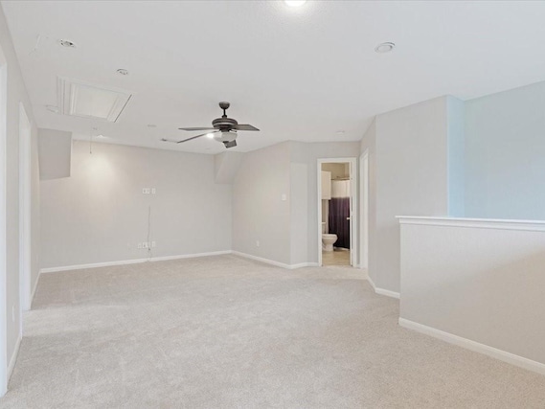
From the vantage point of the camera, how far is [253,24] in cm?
216

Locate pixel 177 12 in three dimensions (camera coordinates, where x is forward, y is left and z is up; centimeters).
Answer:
(202, 63, 128)

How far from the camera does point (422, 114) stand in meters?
3.78

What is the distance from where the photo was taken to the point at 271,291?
4372 millimetres

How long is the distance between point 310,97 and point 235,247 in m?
4.94

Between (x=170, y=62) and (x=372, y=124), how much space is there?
10.1 feet

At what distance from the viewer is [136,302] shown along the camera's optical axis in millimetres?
3876

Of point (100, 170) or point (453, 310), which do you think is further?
point (100, 170)

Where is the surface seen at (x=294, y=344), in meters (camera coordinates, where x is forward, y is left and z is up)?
(2.73, -0.19, -1.25)

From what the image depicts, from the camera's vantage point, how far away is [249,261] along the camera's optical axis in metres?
6.60

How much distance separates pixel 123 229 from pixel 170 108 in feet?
11.4

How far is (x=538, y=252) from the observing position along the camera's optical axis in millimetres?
2399

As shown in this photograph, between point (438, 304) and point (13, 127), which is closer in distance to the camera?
point (13, 127)

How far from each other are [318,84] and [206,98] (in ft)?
4.31

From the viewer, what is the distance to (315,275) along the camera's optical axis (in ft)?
17.6

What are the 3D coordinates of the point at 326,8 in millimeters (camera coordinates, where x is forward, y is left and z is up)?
(1991, -347, 1277)

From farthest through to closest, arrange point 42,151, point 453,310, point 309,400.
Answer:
point 42,151
point 453,310
point 309,400

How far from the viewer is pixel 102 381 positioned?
7.00ft

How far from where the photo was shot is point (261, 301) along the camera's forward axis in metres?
3.93

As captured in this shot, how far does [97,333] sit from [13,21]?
2.68 metres

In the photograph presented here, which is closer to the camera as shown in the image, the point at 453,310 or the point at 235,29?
the point at 235,29

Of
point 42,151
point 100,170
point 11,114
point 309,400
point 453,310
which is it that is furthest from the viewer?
point 100,170

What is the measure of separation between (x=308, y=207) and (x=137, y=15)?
4.62m
